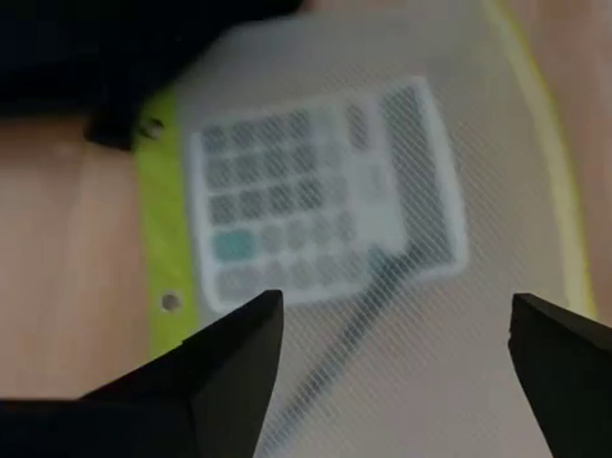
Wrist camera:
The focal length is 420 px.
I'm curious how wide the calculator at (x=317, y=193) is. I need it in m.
I'd estimate 0.172 m.

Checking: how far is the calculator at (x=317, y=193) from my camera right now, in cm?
Estimated at 26.4 cm.

